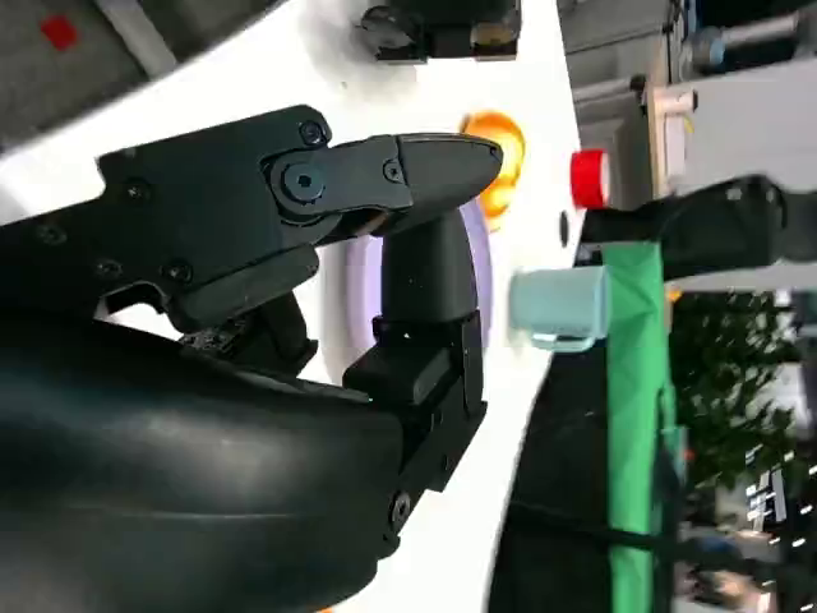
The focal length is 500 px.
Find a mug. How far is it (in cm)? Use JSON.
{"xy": [562, 307], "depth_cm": 52.4}
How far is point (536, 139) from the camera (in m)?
0.64
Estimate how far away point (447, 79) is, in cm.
41.8
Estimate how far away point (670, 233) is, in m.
1.36
